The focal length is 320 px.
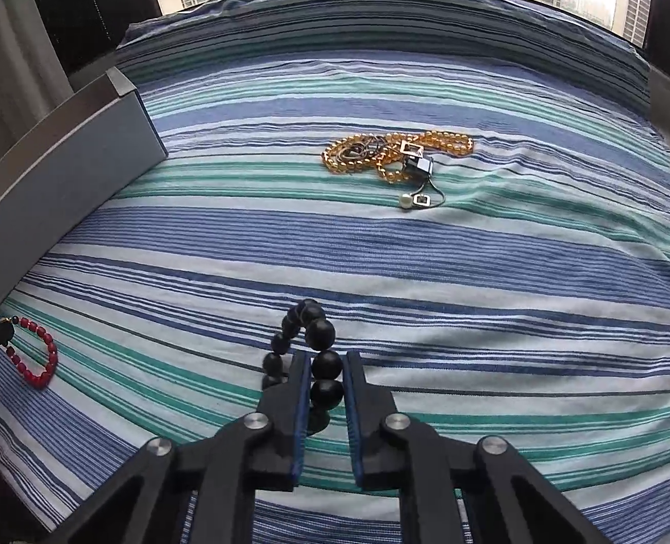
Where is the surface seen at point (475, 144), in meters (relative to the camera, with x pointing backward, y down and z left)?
(-0.269, -0.124, -0.137)

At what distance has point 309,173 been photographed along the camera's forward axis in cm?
26.4

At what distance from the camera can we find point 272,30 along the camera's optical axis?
0.443 meters

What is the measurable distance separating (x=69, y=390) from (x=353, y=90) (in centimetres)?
43.4

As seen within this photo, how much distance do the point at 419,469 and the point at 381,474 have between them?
10 mm

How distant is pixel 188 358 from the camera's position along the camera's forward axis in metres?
0.181

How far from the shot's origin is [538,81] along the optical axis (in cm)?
35.9

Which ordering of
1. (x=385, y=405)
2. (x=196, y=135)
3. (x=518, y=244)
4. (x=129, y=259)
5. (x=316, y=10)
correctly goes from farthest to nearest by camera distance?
(x=316, y=10), (x=196, y=135), (x=129, y=259), (x=518, y=244), (x=385, y=405)

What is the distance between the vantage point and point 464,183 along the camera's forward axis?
9.52 inches

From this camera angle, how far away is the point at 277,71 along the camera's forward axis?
1.368ft

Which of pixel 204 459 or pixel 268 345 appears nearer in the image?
pixel 204 459

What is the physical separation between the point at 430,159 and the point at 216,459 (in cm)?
25.4

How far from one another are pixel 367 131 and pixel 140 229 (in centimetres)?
23.8

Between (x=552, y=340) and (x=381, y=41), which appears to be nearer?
(x=552, y=340)

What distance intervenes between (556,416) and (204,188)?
1.071 feet

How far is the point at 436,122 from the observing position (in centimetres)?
29.6

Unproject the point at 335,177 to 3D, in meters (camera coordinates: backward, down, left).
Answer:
(-0.256, -0.079, 0.000)

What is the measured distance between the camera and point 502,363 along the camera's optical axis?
158 millimetres

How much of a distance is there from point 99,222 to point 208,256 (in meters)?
0.169

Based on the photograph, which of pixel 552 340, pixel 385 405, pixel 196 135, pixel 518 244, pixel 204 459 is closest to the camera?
pixel 204 459

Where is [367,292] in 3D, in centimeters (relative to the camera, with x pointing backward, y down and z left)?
(-19.5, 1.3, -2.0)

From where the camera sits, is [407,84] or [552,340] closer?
[552,340]

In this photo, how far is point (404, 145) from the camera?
24.4 cm
